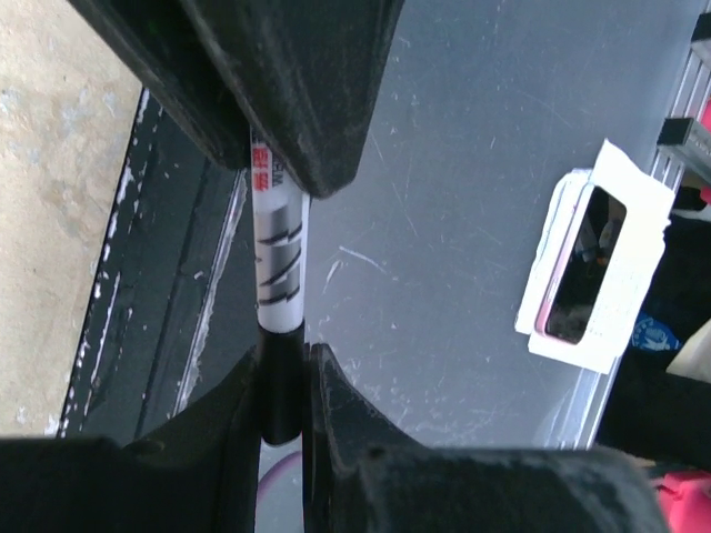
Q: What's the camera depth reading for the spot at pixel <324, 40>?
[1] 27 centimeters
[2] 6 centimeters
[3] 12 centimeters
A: [2] 6 centimeters
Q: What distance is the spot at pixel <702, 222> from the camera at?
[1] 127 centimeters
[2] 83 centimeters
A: [2] 83 centimeters
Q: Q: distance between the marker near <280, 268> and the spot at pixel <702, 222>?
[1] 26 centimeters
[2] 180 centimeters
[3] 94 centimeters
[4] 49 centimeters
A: [3] 94 centimeters
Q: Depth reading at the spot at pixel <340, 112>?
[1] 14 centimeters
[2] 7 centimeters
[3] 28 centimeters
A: [2] 7 centimeters
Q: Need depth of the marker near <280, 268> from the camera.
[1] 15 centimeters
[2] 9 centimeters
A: [2] 9 centimeters
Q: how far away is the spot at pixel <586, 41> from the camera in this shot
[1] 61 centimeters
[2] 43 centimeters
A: [2] 43 centimeters
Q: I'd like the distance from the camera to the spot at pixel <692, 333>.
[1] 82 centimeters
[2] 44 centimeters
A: [1] 82 centimeters
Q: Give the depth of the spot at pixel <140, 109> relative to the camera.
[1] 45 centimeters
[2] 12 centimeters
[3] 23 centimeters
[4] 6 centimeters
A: [3] 23 centimeters
